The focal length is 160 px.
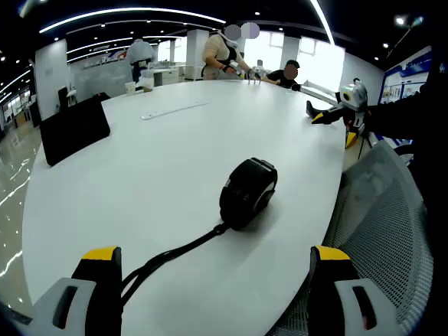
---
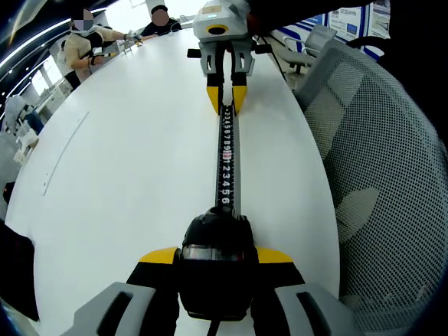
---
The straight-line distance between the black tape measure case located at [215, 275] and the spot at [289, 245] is 112 mm.
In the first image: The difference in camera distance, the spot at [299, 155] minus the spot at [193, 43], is -4227 mm.
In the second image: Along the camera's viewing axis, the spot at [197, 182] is 206 mm out.
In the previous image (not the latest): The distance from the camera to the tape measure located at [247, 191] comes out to 180 mm.
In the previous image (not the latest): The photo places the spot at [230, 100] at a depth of 787 mm.
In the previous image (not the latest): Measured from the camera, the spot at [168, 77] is 3025 mm away.
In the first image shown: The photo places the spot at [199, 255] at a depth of 185 mm.
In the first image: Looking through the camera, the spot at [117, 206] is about 227 mm away.
